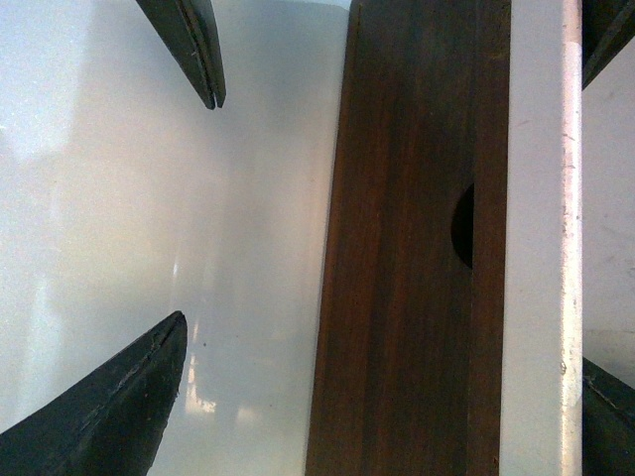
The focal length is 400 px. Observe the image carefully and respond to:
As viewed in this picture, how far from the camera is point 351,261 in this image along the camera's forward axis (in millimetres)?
220

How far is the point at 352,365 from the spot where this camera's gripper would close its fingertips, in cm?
11.1

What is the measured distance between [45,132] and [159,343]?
14.7 centimetres

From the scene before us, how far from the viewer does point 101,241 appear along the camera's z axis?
0.186m

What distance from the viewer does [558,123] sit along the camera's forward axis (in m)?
0.074

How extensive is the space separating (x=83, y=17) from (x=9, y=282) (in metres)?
0.129

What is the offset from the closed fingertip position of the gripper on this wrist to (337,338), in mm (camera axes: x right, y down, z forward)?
(3, 31, 121)

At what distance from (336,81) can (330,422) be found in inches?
8.26

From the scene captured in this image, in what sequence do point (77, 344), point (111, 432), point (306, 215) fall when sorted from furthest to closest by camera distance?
point (306, 215), point (77, 344), point (111, 432)

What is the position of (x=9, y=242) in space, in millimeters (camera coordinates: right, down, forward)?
(-132, 0, 168)

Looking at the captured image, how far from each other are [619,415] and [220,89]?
0.122 meters

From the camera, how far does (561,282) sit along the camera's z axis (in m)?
0.070

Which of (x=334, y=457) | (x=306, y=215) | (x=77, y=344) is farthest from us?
(x=306, y=215)

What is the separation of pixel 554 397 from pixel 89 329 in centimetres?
18.5

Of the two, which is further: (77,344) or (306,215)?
(306,215)

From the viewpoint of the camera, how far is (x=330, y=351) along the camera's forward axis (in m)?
0.226

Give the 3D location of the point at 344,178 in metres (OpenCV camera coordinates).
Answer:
(0.016, -0.039, 0.241)

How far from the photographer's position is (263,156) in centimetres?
23.0

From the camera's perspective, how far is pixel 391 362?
0.568ft

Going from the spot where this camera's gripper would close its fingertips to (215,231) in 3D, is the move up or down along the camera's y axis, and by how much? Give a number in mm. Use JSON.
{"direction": "up", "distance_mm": 28}

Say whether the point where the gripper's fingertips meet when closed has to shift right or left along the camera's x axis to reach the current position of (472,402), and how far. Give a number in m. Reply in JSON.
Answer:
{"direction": "right", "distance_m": 0.028}

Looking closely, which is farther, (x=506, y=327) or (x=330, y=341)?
(x=330, y=341)

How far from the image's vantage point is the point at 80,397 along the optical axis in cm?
7.0

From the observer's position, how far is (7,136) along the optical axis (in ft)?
0.558

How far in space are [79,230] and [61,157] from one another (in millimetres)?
35

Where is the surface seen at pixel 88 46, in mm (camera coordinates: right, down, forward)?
(-110, -95, 189)

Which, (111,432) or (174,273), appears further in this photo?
(174,273)
